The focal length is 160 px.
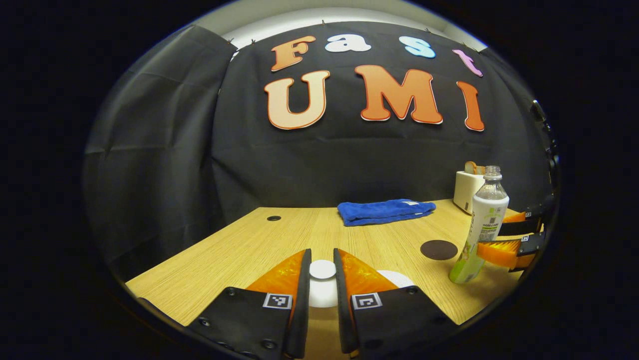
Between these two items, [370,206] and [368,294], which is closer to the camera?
[368,294]

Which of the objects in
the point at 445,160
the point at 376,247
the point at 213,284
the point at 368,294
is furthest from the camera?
the point at 445,160

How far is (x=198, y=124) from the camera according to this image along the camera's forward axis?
0.572 metres

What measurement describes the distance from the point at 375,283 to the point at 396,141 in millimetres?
630

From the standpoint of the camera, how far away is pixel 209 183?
68.4cm

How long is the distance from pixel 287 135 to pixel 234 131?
0.310m

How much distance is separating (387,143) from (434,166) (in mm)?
234

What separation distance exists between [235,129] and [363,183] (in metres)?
0.705

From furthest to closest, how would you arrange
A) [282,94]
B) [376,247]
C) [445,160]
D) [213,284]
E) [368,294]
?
[282,94], [445,160], [376,247], [213,284], [368,294]

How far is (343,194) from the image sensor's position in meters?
0.688

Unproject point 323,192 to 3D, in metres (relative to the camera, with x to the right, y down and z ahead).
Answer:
(0.018, 0.048, 0.704)

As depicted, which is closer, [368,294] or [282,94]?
[368,294]

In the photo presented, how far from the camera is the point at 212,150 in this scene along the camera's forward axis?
0.711m

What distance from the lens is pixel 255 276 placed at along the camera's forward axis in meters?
0.257

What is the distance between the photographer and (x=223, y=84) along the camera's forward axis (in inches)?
25.77

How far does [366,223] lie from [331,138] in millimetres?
403

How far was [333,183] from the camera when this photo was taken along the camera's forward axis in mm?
685

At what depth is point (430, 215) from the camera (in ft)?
1.616

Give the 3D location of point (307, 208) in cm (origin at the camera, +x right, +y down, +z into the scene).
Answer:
(-5.8, 13.6, 73.6)

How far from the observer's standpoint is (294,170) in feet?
2.319

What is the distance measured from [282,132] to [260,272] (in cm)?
63.0

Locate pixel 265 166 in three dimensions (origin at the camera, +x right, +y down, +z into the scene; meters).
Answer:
(-0.257, -0.089, 0.727)
